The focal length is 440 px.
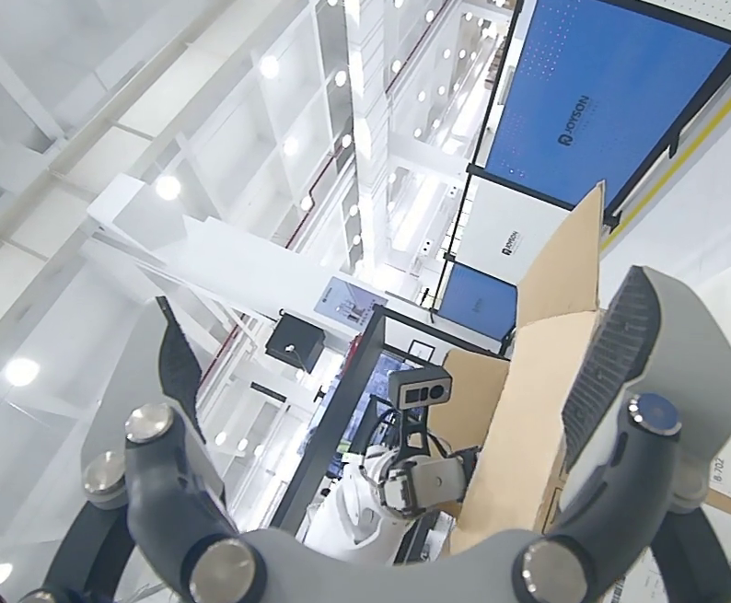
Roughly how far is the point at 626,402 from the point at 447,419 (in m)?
0.62

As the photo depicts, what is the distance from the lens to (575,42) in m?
2.09

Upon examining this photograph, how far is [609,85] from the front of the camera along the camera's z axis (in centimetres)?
220.5

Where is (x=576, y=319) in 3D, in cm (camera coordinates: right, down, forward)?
(18.6, 2.2, 39.1)

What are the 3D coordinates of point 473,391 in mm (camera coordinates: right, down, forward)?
(153, 139, 666)

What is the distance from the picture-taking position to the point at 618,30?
194.3 centimetres

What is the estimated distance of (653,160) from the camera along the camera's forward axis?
8.179ft

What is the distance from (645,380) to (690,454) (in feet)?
0.05

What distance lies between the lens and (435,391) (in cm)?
50.5

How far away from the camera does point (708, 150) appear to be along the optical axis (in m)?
1.97

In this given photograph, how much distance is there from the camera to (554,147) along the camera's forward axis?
8.988 feet

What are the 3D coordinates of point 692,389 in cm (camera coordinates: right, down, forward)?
(5.8, 1.7, 7.6)

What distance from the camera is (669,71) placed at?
199.7 cm

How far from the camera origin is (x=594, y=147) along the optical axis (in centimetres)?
260.9
